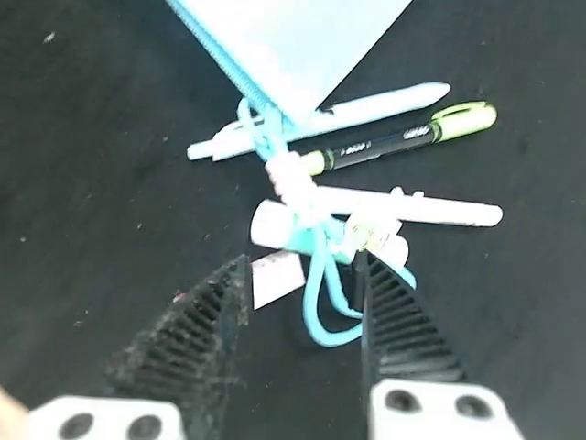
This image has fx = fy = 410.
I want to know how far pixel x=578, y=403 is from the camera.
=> approximately 32.6cm
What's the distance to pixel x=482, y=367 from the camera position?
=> approximately 27.7cm
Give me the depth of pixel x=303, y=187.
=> approximately 18.6cm
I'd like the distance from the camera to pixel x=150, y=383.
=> approximately 8.4cm
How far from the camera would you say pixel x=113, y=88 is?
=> approximately 17.2cm
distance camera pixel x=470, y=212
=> approximately 25.0cm
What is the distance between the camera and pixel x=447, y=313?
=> approximately 25.9cm
